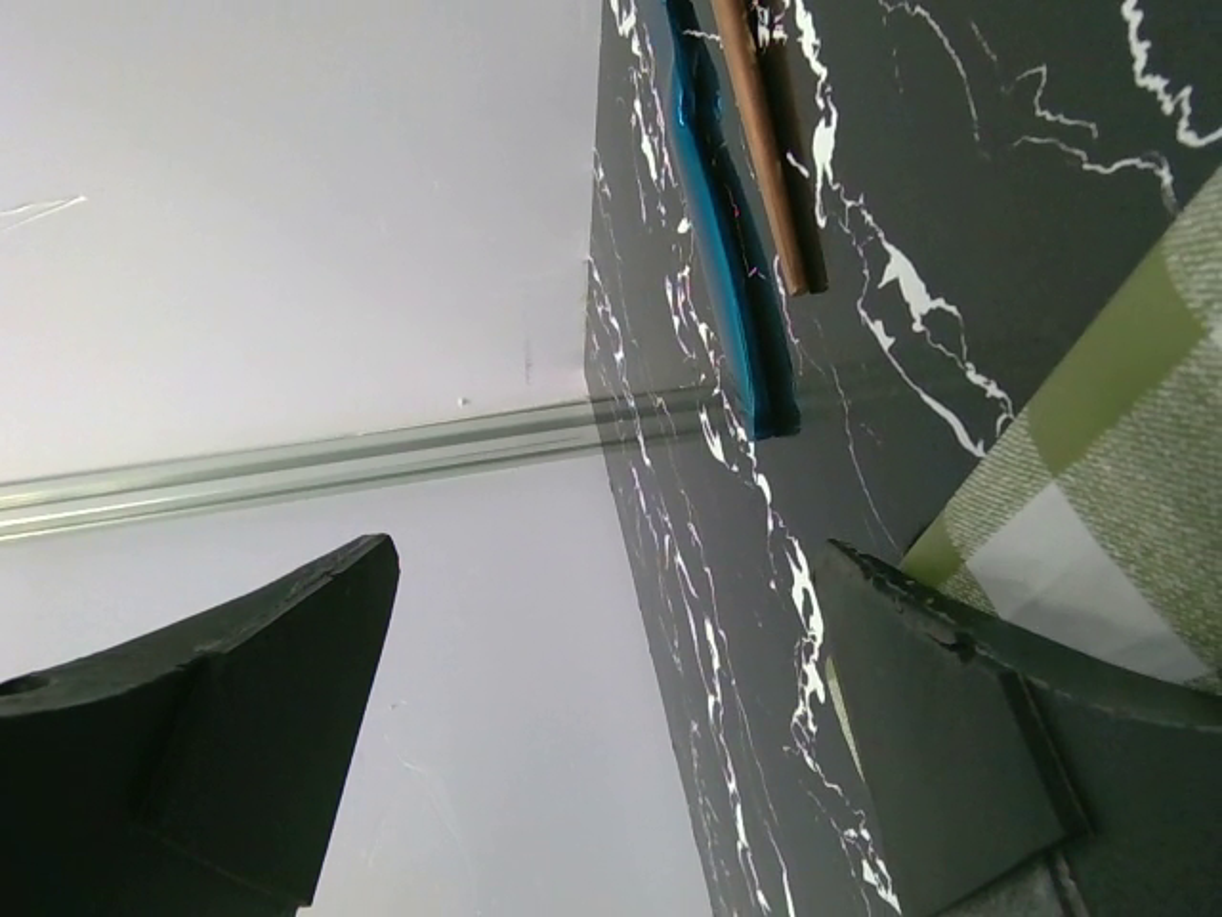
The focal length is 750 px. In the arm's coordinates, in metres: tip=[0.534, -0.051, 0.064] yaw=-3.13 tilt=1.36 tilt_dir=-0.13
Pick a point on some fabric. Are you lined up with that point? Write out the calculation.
Fabric: pixel (1083, 530)
Spot straight below the gripper: (856, 523)
Gap right in the image ≈ 0.048 m
Gap up in the image ≈ 0.047 m
Image right, in the arm's axes = (cos(yaw), sin(yaw)) = (cos(-3.13), sin(-3.13)) = (-1.000, -0.012)
Image up, in the arm's axes = (-sin(yaw), cos(yaw)) = (0.012, -1.000)
Move = gap right × image right + gap up × image up = 0.048 × (-1.000, -0.012) + 0.047 × (0.012, -1.000) = (-0.047, -0.048) m
New position = tip + move = (0.534, -0.051) + (-0.047, -0.048) = (0.487, -0.099) m
Length of the move = √((-0.047)² + (-0.048)²) = 0.067 m
Lined up (within 0.02 m)? 0.067 ≥ 0.02, so no
